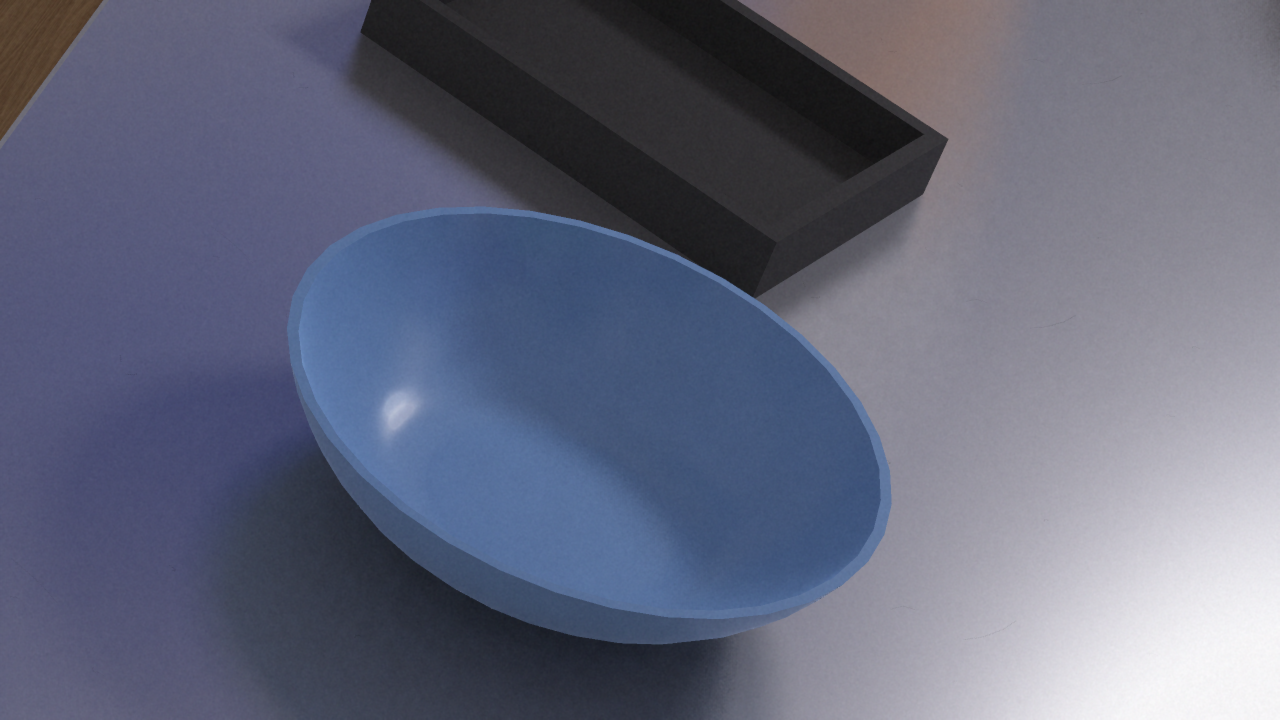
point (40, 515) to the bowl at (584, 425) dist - 0.163 metres.
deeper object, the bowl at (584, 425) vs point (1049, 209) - Point (1049, 209).
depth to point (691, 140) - 1.129 metres.
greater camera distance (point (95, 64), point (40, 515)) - Point (95, 64).
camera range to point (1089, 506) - 1.048 metres.
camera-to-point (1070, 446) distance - 1.070 metres.
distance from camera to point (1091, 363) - 1.110 metres.
